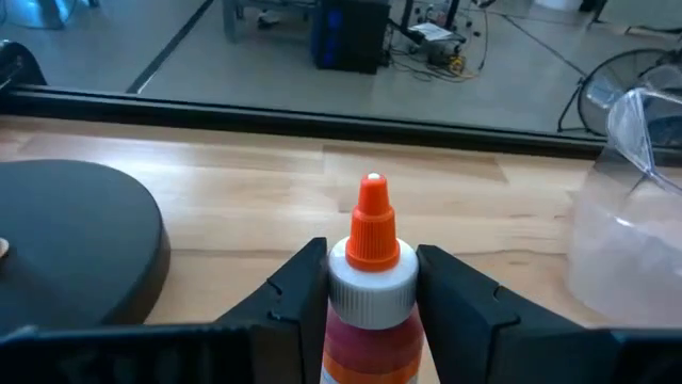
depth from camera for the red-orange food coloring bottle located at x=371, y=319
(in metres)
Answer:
Roughly 0.090 m.
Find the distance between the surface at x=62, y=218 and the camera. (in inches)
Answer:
Around 7.9 in.
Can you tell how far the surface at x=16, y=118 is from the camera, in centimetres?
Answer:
28.7 cm.
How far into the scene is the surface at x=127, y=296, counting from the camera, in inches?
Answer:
6.9 in or so.
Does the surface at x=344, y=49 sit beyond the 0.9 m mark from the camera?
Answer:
Yep.
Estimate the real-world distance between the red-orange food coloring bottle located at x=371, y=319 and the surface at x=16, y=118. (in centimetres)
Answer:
That's roughly 35.8 cm.
